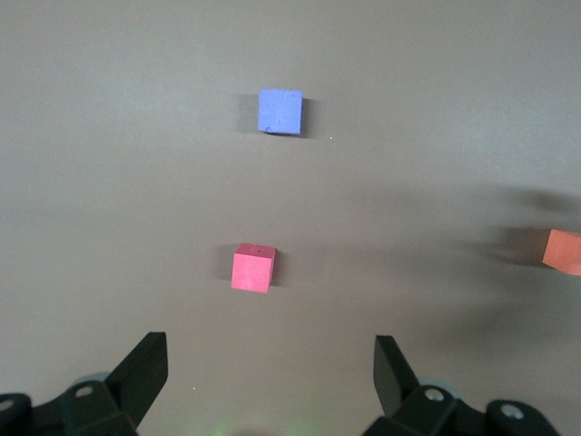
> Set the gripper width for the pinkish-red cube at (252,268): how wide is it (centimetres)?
~6.3 cm.
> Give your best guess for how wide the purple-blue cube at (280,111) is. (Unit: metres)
~0.064 m.
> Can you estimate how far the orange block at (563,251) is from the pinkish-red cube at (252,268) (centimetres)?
~49.0 cm.
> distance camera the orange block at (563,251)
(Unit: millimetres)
~550 mm.
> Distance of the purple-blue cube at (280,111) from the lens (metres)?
~0.506 m.
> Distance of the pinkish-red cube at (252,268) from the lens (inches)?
~21.9 in.
